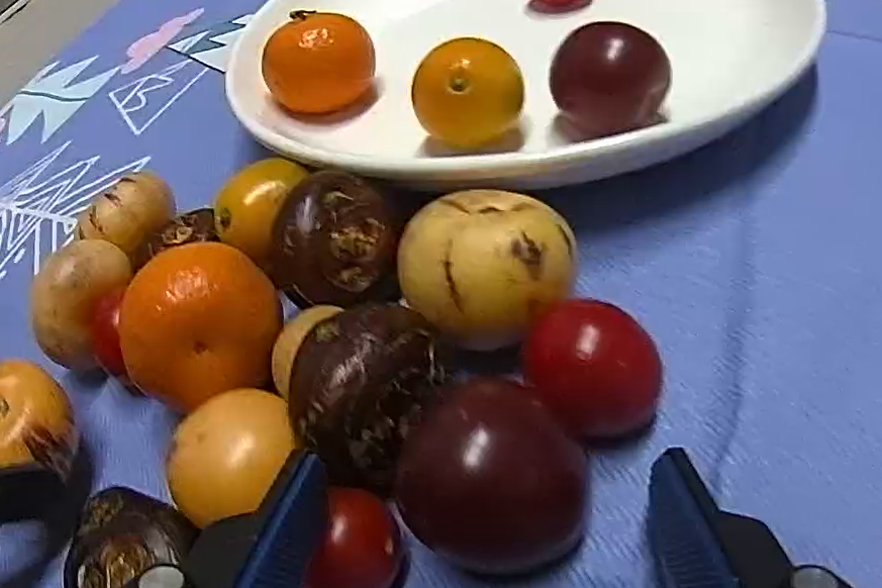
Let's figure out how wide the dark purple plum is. 0.040 m.
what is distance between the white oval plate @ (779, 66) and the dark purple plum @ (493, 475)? 0.166 m.
